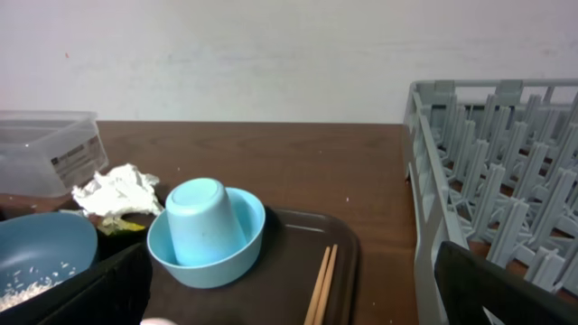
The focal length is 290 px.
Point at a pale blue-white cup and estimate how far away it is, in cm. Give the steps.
Pixel: (208, 235)
Opposite edges: (183, 183), (216, 261)
Apparent size = sqrt((216 - 183)^2 + (261 - 183)^2) = 85 px
Physical size: about 8.1 cm
Distance from the camera = focal length * physical size / apparent size = 290 * 8.1 / 85 = 27.6 cm
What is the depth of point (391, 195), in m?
0.397
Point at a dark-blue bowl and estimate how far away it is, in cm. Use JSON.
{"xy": [49, 243], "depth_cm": 34.4}
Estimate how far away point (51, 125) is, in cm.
51.2
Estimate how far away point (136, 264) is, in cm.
8.9
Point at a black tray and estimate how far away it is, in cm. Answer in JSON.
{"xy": [265, 298], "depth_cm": 27.4}
